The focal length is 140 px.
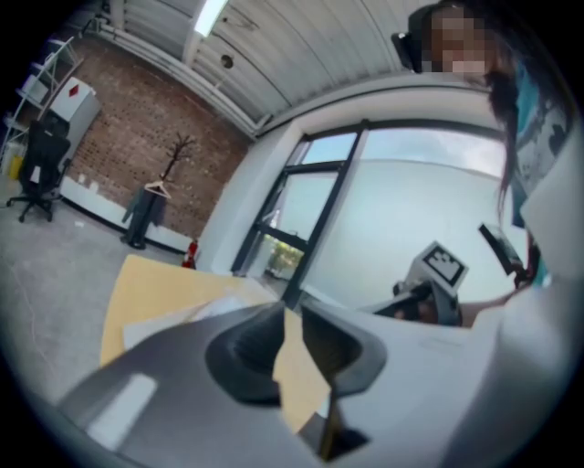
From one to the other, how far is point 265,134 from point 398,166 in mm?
2383

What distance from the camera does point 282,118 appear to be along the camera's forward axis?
1.80m

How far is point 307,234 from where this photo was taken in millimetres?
1335

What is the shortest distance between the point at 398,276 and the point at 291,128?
2142mm

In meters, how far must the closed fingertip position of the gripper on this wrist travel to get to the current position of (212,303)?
0.37

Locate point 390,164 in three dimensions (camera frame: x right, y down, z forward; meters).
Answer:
(0.840, -0.610, 0.976)

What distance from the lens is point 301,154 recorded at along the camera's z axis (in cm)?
187.6

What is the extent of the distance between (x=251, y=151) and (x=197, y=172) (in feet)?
3.45

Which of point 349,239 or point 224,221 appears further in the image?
point 224,221

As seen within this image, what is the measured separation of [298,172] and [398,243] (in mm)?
1354

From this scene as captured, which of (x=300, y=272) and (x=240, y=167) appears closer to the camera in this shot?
(x=300, y=272)

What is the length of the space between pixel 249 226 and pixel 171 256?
150.3 cm

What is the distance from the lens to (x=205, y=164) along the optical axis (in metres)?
1.99

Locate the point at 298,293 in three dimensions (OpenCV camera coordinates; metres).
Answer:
(0.042, 0.466, 1.036)

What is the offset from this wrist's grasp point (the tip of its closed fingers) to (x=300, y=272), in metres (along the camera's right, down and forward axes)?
(0.046, 0.233, 0.905)

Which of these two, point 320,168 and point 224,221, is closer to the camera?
point 320,168

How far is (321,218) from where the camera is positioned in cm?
109.9

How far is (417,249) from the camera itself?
2.293 ft

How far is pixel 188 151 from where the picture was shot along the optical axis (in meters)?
1.73

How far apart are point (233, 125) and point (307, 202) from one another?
223.2 cm

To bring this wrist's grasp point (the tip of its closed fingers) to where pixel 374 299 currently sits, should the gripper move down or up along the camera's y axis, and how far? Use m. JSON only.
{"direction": "down", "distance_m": 0.365}

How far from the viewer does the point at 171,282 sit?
337mm

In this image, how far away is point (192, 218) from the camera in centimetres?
208.3

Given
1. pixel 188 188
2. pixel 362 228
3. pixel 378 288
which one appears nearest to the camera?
pixel 378 288

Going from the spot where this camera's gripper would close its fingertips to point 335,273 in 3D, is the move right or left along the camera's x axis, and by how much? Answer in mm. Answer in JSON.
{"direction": "right", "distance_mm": 308}

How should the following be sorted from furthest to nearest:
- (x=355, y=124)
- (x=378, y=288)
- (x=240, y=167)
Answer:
(x=240, y=167) → (x=355, y=124) → (x=378, y=288)

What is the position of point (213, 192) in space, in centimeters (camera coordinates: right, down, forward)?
(-145.1, -76.8, 221.5)
